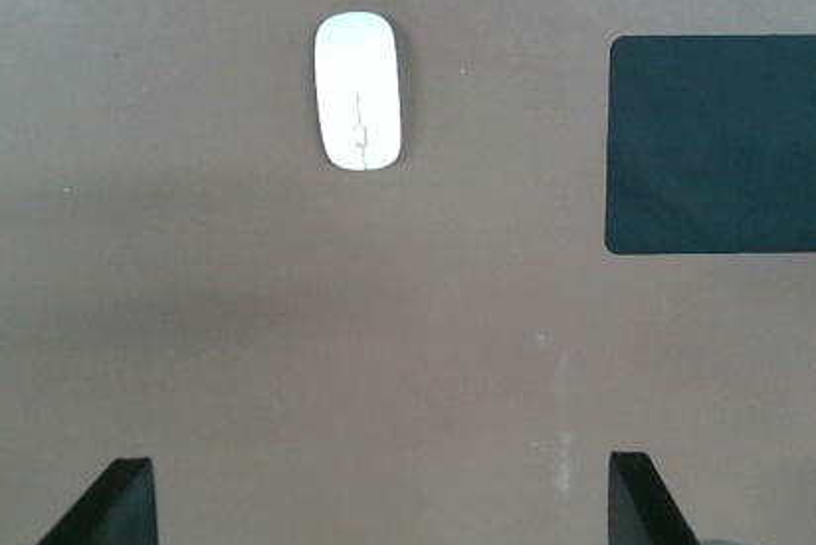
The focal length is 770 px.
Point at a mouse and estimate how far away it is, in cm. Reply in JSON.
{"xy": [355, 46], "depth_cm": 54.3}
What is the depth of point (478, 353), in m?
0.60
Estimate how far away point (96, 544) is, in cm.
12.3
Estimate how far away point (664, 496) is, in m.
0.13
